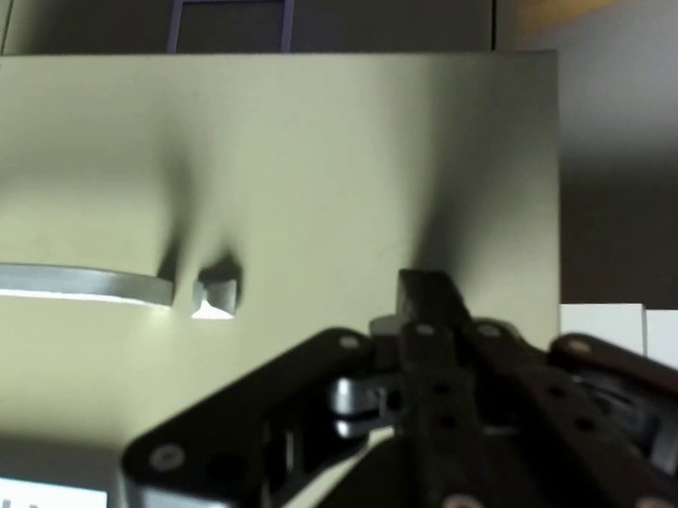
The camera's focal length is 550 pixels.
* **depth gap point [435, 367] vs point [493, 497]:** 34 millimeters
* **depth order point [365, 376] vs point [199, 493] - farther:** Point [365, 376]
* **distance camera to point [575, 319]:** 882 millimeters
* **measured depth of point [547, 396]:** 97 millimeters
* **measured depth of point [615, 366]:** 114 millimeters
